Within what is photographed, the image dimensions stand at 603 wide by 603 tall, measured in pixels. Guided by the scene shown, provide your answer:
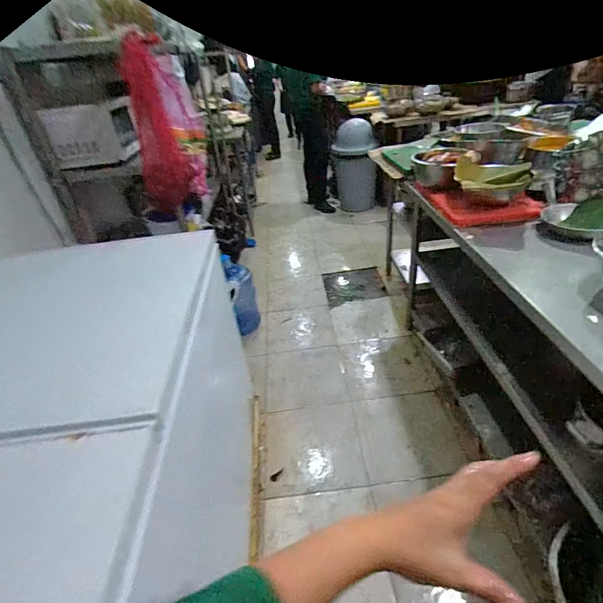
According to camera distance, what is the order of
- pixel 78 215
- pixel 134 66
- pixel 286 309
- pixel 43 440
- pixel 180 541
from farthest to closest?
pixel 286 309 > pixel 78 215 > pixel 134 66 > pixel 180 541 > pixel 43 440

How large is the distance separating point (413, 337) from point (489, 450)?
2.496 ft

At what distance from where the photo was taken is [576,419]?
88.1 cm

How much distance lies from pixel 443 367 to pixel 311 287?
1289 millimetres

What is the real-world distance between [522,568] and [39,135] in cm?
273.4

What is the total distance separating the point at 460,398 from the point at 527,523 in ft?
1.59

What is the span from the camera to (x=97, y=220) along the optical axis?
219.0 cm

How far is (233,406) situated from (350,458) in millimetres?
587

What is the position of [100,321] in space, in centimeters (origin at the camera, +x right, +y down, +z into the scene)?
(-75.7, 7.7, 138.6)

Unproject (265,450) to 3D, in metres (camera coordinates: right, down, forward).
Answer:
(-0.157, 0.650, 1.601)

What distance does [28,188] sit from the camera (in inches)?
66.55

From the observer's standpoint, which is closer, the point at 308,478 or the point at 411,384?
the point at 308,478

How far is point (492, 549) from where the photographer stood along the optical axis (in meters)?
1.19

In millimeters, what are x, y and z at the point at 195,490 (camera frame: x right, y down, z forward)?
(-311, 555, 1080)

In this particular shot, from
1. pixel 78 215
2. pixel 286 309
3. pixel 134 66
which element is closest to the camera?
pixel 134 66

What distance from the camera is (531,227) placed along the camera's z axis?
118.6cm

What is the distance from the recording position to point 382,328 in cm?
219.8

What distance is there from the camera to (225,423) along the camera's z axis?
1260 millimetres

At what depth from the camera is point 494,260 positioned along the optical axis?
3.544 ft

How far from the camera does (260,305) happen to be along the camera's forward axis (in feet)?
8.25

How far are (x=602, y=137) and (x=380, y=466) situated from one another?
54.34 inches

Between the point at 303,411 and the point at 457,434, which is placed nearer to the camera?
the point at 457,434

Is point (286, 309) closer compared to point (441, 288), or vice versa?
point (441, 288)
